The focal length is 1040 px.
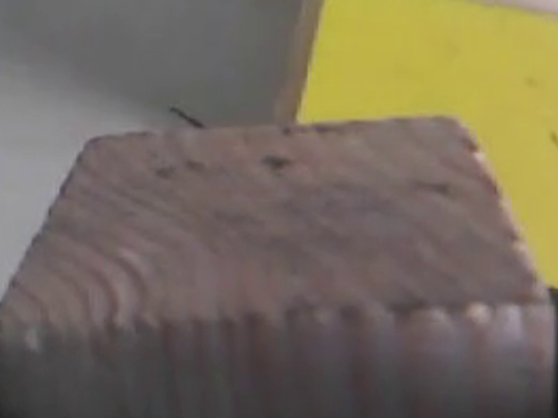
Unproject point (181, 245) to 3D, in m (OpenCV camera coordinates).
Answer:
(-0.009, 0.003, 0.101)

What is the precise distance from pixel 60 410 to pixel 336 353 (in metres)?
0.02

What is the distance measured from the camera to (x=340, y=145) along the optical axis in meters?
0.12

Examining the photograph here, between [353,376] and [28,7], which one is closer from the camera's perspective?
[353,376]

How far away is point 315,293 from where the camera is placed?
91mm

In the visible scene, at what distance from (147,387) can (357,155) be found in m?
0.04

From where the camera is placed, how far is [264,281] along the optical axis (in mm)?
94

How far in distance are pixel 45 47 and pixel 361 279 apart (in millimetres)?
256

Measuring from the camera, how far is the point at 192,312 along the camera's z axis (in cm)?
9.0

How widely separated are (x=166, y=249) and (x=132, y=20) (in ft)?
0.77

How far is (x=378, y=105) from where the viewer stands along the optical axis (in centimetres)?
18.3

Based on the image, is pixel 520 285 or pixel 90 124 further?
pixel 90 124

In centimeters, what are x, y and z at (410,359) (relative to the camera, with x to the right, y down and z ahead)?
(1.1, 1.2, 9.0)

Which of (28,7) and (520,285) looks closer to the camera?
(520,285)

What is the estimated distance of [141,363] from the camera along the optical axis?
0.09 m

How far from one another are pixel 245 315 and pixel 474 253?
2.3 centimetres

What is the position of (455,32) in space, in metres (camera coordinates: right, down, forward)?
(0.030, -0.030, 0.178)

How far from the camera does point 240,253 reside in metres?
0.10

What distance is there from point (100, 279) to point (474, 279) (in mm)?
33

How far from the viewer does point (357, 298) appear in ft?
0.30

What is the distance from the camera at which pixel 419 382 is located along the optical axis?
0.297ft
